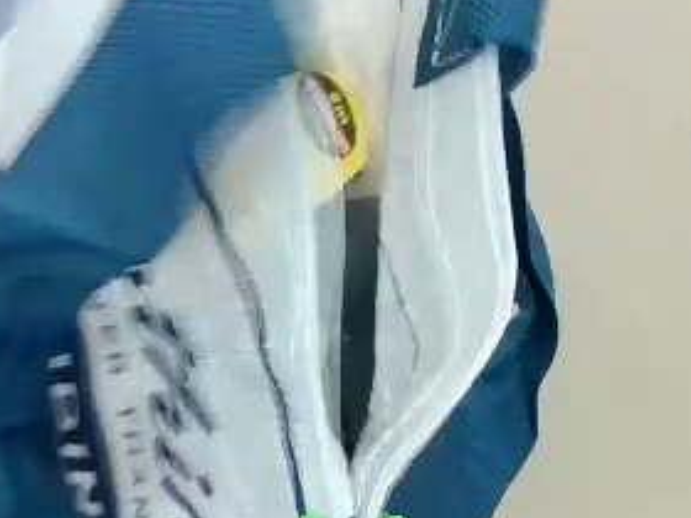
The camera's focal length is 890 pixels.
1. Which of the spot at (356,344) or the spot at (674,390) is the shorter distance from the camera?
The spot at (356,344) is closer to the camera.
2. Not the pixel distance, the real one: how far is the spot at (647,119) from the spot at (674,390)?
~136 mm
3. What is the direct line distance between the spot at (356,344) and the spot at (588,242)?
Roughly 301 mm in a straight line.
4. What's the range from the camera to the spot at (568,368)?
The spot at (568,368) sits about 421 mm away.
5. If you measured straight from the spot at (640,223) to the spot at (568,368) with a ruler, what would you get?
Somewhere around 80 mm.
